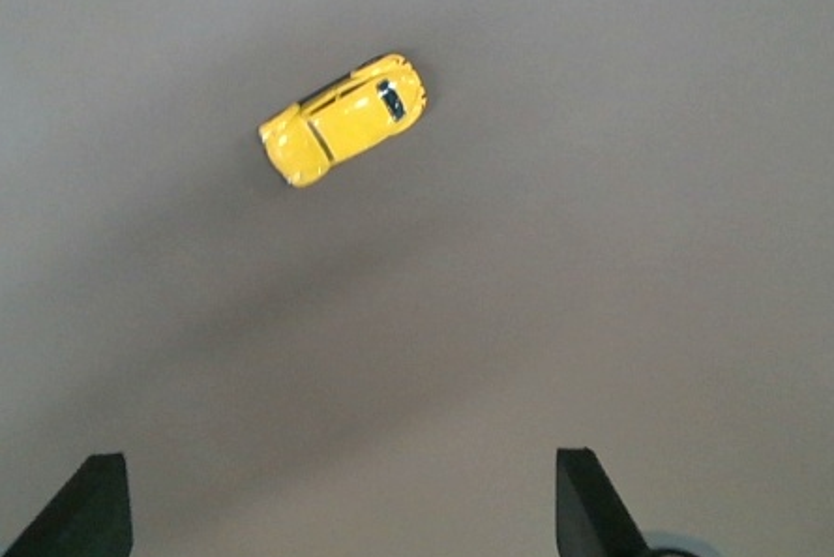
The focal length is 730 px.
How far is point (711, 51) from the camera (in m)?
0.466
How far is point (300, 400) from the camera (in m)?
0.534
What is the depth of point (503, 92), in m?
0.468
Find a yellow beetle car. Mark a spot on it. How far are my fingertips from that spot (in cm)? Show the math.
Where the fingertips would meet: at (344, 458), depth ≈ 16.4 cm
Yellow beetle car: at (370, 105), depth ≈ 43.7 cm
Forward = object depth - fingertip depth = 43.7 - 16.4 = 27.3 cm
Right of the fingertips ≈ -0.3 cm
Down from the fingertips ≈ -11.3 cm
Straight-line distance = √(forward² + right² + down²) = √(27.3² + (-0.3)² + (-11.3)²) = 29.5 cm
